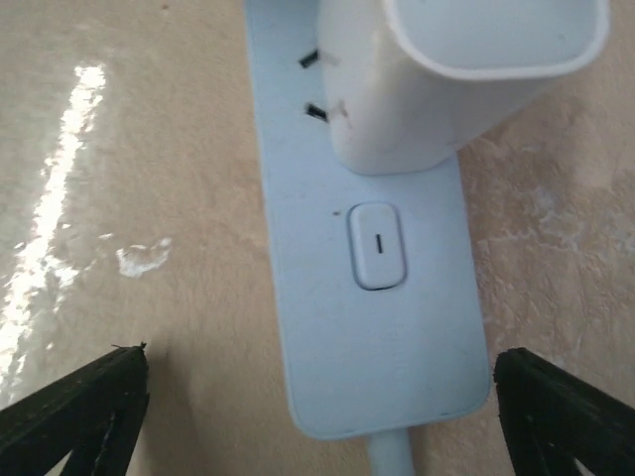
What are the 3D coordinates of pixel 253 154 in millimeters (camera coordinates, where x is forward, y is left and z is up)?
(109, 18, 23)

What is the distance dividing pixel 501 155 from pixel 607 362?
0.069m

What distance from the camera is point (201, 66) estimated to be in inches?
4.34

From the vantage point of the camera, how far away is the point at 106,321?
10.0 centimetres

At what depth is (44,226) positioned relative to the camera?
10.1 cm

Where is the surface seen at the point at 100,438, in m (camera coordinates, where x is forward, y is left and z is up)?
(0.083, 0.047, -0.044)

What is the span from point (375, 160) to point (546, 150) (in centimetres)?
7.5

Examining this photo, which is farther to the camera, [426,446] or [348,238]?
[426,446]

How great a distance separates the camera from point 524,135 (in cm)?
11.8

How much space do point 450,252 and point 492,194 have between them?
0.141 feet

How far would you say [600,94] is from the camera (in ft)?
0.403

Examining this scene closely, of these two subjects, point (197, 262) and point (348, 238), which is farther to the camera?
point (197, 262)

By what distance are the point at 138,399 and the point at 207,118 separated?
74 mm

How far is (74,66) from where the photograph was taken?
107 millimetres

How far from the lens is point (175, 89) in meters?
0.109

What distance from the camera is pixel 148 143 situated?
10.6 centimetres

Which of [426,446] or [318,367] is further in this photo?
[426,446]
